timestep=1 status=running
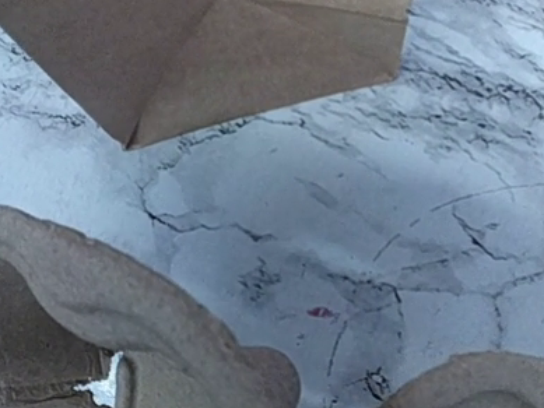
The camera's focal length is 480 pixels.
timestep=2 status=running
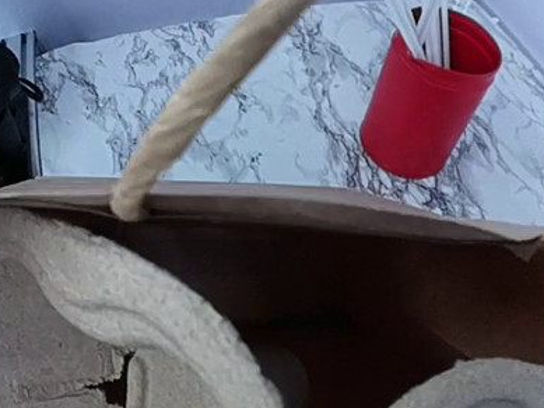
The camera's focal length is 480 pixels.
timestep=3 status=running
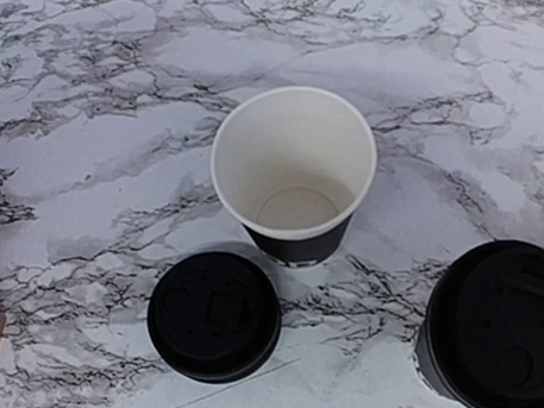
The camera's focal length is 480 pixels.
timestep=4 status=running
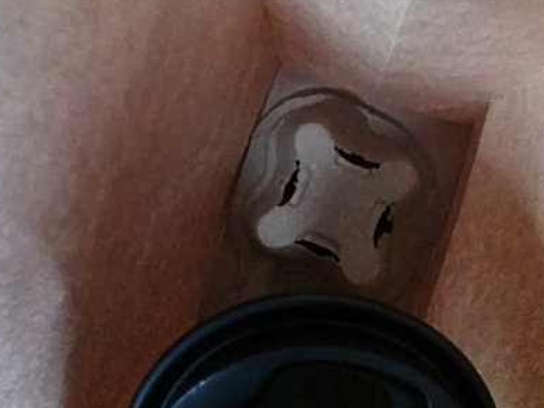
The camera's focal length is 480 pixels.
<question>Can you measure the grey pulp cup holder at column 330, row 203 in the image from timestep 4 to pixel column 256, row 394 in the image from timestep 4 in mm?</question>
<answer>143 mm</answer>
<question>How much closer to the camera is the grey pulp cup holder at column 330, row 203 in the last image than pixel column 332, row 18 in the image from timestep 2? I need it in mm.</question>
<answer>434 mm</answer>
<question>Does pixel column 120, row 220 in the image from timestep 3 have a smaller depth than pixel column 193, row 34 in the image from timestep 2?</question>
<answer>yes</answer>
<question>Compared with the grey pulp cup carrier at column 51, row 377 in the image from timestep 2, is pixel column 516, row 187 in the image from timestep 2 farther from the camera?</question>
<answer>yes</answer>
